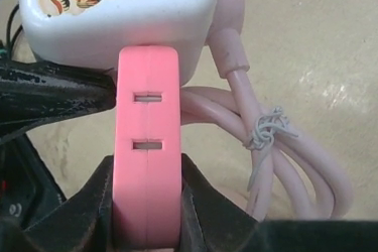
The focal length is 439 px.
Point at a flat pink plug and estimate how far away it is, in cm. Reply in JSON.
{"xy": [148, 130], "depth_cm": 10.9}
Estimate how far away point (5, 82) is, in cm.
12.0
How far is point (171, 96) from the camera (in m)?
0.113
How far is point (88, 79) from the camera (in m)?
0.133
